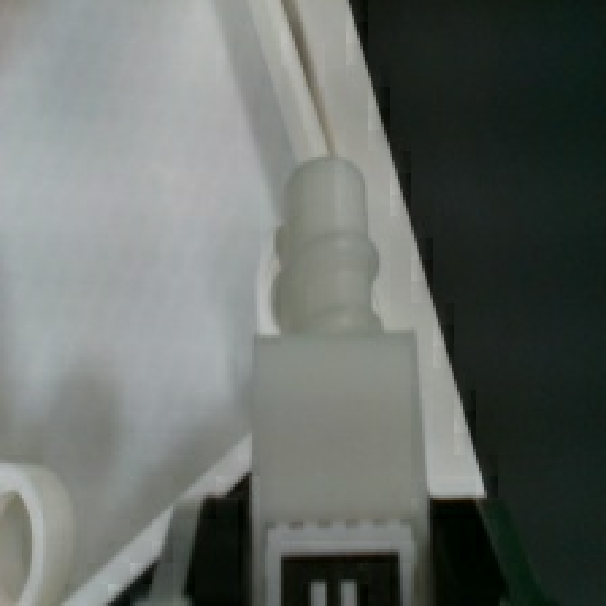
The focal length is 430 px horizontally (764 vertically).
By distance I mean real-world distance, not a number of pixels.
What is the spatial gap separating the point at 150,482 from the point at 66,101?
10.2 cm

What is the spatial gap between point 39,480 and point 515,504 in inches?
7.54

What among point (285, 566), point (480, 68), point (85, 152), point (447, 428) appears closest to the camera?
point (285, 566)

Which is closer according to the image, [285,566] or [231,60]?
[285,566]

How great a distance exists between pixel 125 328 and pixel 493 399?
0.163m

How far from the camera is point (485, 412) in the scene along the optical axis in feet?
0.637

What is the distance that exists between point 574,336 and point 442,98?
89 mm

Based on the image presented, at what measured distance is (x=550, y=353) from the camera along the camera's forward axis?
20.1 cm

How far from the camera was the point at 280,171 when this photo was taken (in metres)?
0.195

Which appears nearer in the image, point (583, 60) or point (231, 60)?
point (231, 60)

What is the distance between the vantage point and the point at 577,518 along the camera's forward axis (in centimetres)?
19.3

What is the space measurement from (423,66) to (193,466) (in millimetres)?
150

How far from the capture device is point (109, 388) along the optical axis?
0.176 m

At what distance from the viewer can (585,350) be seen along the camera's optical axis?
0.203 metres

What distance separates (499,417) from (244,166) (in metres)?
0.132

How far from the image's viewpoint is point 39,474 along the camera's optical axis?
154 millimetres

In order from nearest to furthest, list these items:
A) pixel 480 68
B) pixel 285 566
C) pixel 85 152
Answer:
pixel 285 566 → pixel 85 152 → pixel 480 68

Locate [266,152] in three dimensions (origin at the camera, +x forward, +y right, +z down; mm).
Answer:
(196, -19, -38)

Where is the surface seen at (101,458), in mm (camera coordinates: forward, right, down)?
(172, -82, 36)

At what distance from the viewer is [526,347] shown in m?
0.200

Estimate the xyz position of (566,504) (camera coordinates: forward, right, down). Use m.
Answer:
(0.193, 0.117, 0.052)

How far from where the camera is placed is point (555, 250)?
0.676 ft
